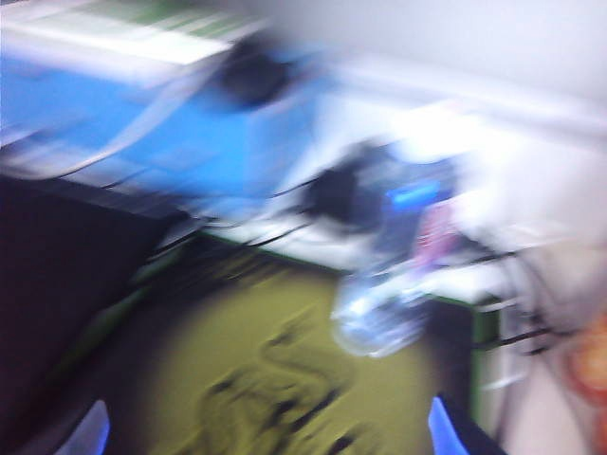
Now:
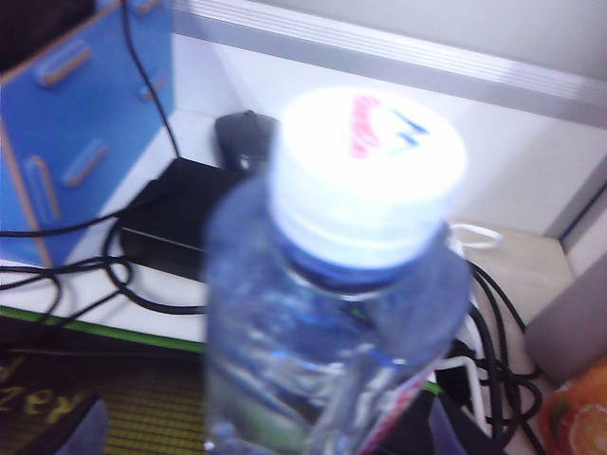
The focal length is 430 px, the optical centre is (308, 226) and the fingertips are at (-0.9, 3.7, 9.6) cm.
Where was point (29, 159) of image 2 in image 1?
[263, 150]
